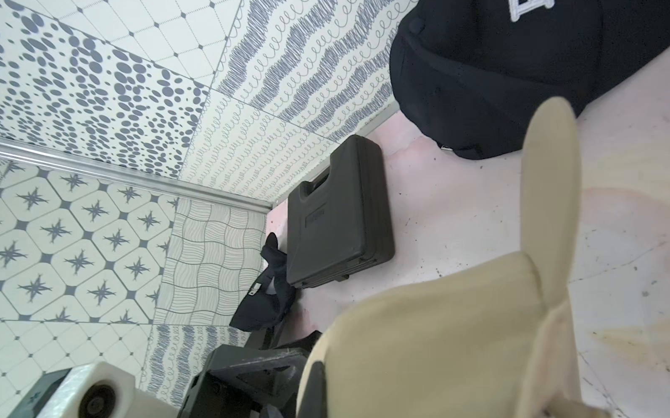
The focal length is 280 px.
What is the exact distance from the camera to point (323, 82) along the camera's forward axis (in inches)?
18.22

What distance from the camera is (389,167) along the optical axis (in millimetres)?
454

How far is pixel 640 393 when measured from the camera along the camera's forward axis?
20.0cm

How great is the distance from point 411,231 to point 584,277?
0.606 ft

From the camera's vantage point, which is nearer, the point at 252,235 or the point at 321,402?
the point at 321,402

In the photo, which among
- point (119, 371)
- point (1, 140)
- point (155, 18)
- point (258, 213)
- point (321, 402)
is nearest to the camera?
point (321, 402)

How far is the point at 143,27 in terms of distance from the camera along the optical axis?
375 mm

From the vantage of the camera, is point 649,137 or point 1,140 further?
point 1,140

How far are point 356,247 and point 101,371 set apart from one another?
284 millimetres

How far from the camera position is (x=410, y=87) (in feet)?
1.07

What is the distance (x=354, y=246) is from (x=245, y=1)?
0.32 m

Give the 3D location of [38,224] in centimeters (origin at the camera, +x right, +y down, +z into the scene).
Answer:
(-64.8, 3.2, 58.9)

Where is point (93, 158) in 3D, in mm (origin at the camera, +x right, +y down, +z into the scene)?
(-577, -114, 653)

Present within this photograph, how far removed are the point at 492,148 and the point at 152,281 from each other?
75.9 centimetres

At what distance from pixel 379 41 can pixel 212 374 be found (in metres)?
0.41

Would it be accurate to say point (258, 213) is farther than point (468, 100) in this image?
Yes

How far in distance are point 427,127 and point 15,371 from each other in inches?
32.60

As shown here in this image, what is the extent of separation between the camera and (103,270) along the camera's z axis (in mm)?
631

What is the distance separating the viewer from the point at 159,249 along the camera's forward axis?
2.331ft

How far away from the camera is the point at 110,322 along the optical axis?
61.0 cm

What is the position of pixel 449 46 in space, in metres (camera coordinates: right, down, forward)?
(0.111, -0.147, 0.282)

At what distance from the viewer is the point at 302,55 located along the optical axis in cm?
41.7

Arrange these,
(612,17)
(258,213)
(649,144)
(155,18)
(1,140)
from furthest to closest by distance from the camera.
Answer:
(258,213) → (1,140) → (155,18) → (612,17) → (649,144)
